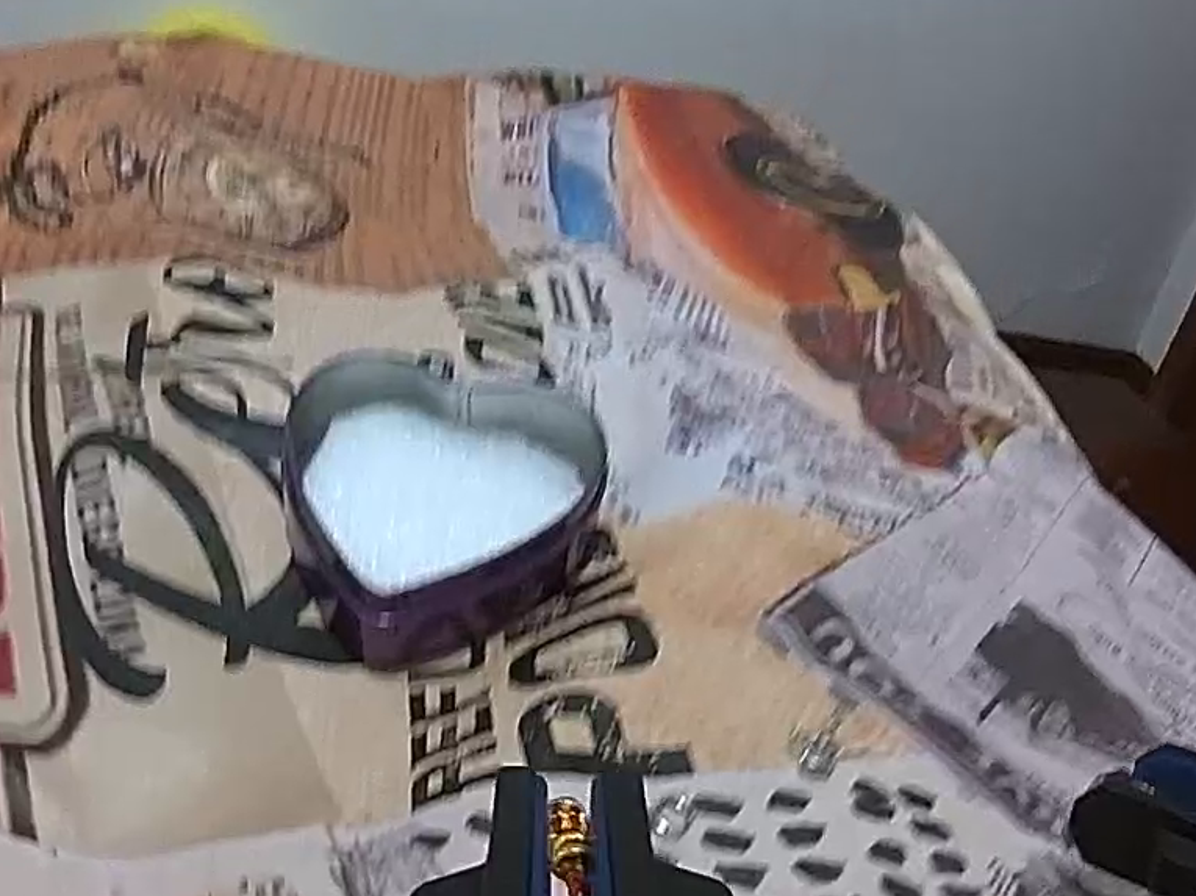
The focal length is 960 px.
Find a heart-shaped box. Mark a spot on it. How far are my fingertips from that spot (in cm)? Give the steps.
Where the fingertips would meet: at (573, 805), depth ≈ 13.1 cm
Heart-shaped box: at (394, 629), depth ≈ 26.2 cm
Forward = object depth − fingertip depth = 26.2 − 13.1 = 13.1 cm
Right of the fingertips ≈ -4.9 cm
Down from the fingertips ≈ -1.4 cm
Distance = √(forward² + right² + down²) = √(13.1² + (-4.9)² + (-1.4)²) = 14.1 cm
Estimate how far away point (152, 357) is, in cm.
36.6
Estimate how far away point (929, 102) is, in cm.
149.7
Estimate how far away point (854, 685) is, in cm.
26.3
